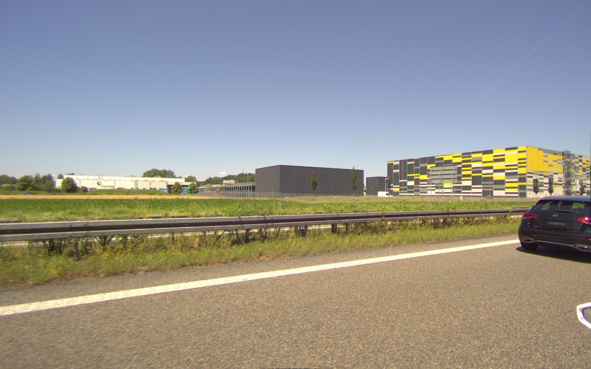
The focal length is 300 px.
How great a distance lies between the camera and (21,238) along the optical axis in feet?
18.3

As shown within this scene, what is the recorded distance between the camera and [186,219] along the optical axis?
688 cm

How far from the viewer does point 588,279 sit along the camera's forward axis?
5.21m

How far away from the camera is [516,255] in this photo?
273 inches

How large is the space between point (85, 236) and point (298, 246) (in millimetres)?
4453

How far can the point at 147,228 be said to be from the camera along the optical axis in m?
6.45

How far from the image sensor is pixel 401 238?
8.60m

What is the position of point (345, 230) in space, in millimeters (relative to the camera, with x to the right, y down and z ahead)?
(1551, 1362, 9756)

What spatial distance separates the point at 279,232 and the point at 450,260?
170 inches

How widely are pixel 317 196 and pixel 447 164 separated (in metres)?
34.4

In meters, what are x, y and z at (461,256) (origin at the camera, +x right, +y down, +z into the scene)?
(3.66, 1.50, 6.76)

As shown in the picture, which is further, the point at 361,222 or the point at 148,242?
the point at 361,222

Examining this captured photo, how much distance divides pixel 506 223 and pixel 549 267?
1136 mm

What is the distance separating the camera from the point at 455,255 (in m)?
6.79

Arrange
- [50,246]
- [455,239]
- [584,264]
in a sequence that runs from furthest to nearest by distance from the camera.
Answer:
1. [455,239]
2. [50,246]
3. [584,264]

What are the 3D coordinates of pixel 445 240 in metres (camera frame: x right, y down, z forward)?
(4.25, 1.48, 8.68)

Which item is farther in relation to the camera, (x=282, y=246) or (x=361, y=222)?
(x=361, y=222)

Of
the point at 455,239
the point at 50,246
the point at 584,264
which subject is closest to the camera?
the point at 584,264

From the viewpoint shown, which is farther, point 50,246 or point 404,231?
point 404,231

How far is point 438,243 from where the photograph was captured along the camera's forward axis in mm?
8257

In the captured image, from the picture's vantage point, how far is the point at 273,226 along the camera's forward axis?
8.25 metres

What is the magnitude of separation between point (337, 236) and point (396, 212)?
3.09m

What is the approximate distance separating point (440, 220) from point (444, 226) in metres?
0.87
